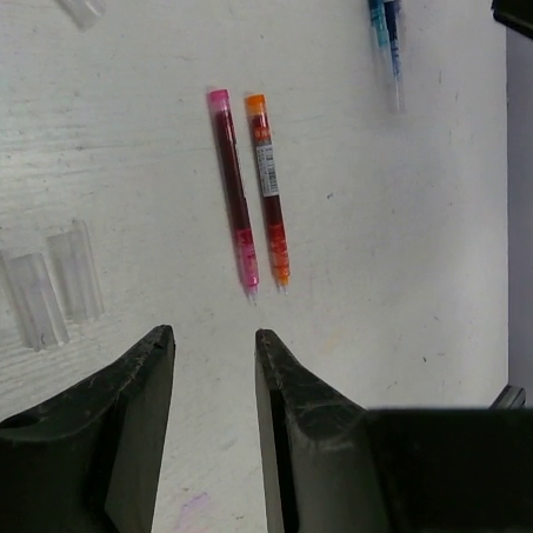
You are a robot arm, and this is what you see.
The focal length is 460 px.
The lateral offset of the blue pen near [392, 26] from the gripper fingertips is 5.2 inches right.
Measured from the fingertips, the pink pen near [219, 97] is 6.1 inches away.
Laterally, the orange pen near [255, 102] lies away from the gripper tips by 0.7 inches right.
